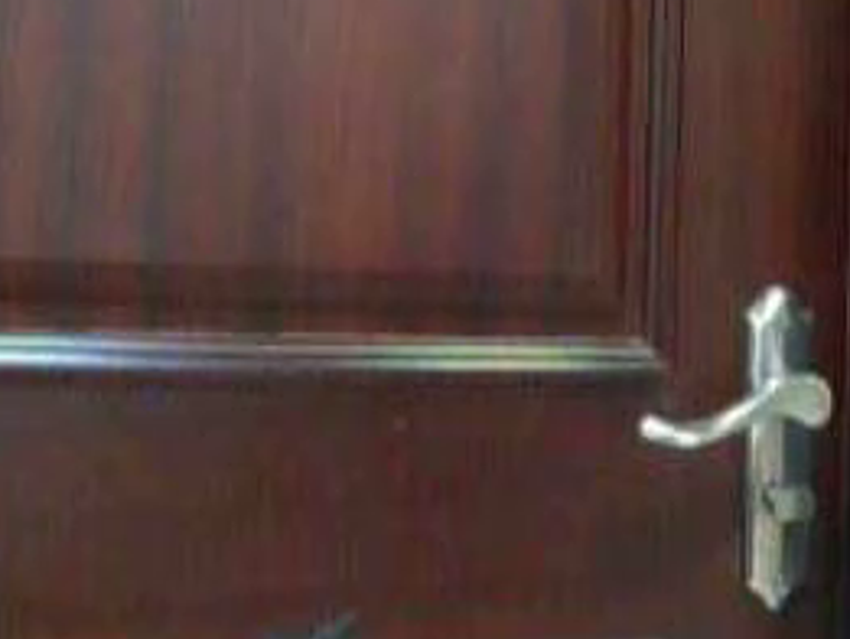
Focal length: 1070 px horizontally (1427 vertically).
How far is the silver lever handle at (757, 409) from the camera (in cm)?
61.1
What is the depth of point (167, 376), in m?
0.573
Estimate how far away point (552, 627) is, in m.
0.623
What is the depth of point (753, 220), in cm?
64.9
